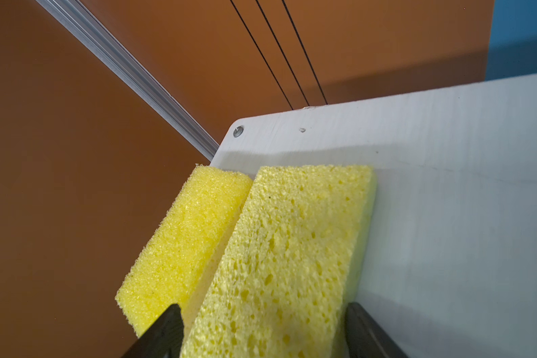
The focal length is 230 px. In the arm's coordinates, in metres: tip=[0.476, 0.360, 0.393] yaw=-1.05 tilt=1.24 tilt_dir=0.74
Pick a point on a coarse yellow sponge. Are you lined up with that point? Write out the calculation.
Coarse yellow sponge: pixel (283, 255)
Going straight down, the gripper lands at: (276, 320)
Error right in the image ~ 0.007 m
Error up in the image ~ 0.027 m
Image right, in the arm's axes = (cos(yaw), sin(yaw)) = (cos(-1.05), sin(-1.05)) = (0.498, -0.867)
Image up, in the arm's axes = (-sin(yaw), cos(yaw)) = (0.867, 0.498)
Move = error right * image right + error up * image up = 0.007 * (0.498, -0.867) + 0.027 * (0.867, 0.498) = (0.027, 0.007) m
Goal = tip + move = (0.476, 0.360) + (0.027, 0.007) = (0.503, 0.367) m
Distance to move = sqrt(0.027**2 + 0.007**2) = 0.028 m
Lined up (within 0.02 m)? 0.028 >= 0.02, so no
